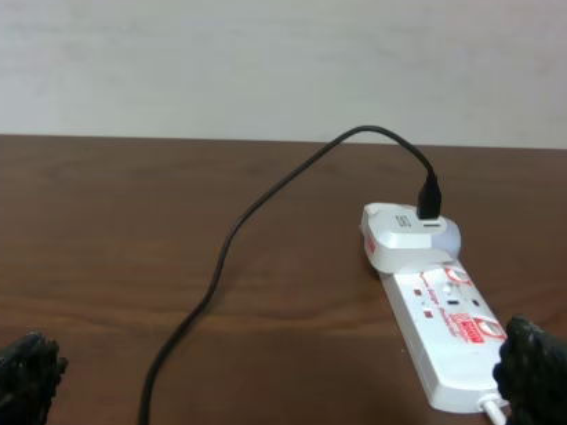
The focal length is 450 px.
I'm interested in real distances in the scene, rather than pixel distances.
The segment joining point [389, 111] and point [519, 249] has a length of 261mm.
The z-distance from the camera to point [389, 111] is 616mm.
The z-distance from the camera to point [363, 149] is 623mm.
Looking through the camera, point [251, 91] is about 588mm away.
